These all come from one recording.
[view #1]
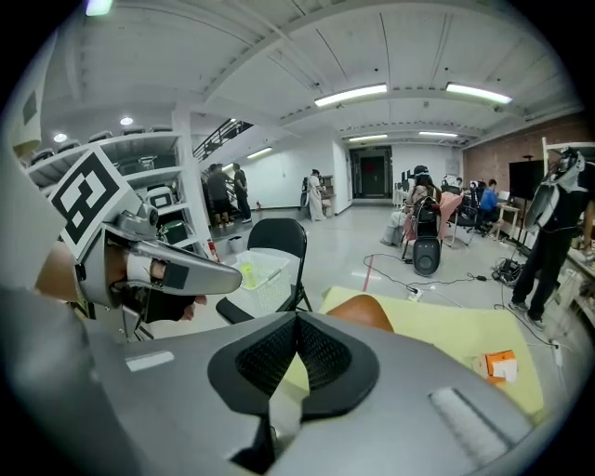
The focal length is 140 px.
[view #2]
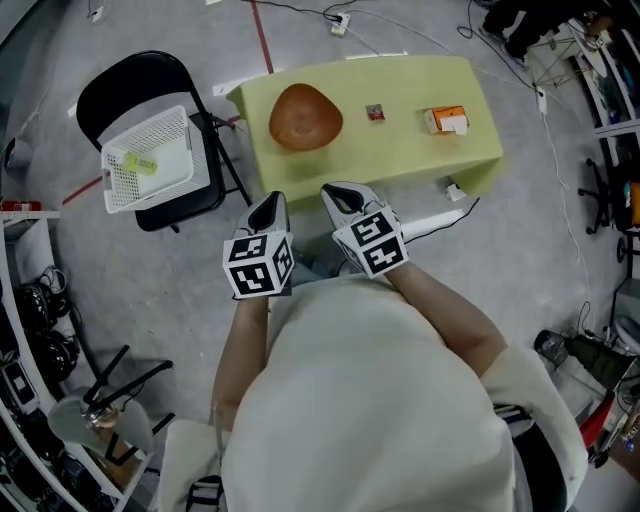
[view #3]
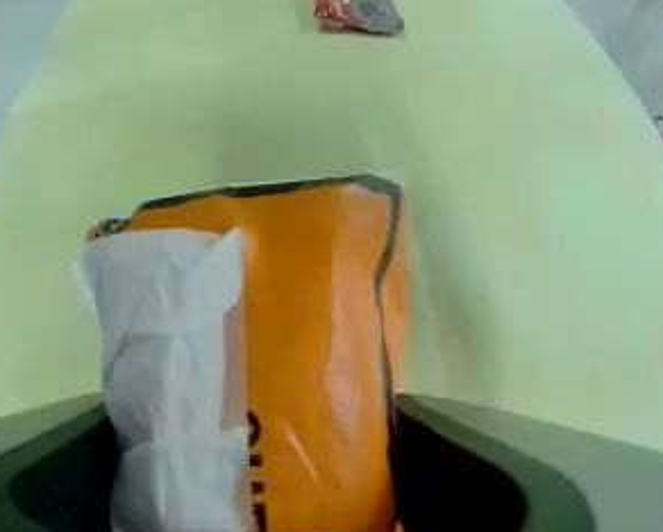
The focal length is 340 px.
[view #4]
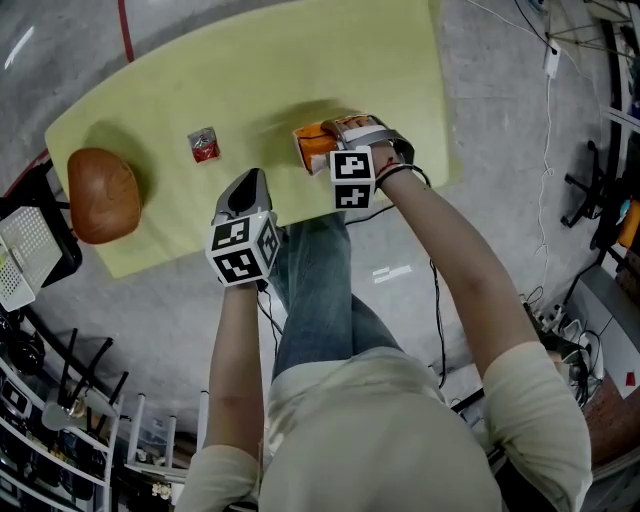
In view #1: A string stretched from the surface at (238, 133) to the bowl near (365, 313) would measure 5.89 m.
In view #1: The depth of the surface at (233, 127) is 3.98 m.
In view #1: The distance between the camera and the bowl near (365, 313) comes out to 0.47 m.
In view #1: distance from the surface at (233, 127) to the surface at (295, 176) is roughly 2.94 m
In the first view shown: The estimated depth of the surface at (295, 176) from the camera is 4.62 m.
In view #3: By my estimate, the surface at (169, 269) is 0.08 m from the camera.
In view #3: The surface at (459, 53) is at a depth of 0.21 m.
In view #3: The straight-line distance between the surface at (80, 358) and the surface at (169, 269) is 0.08 m.
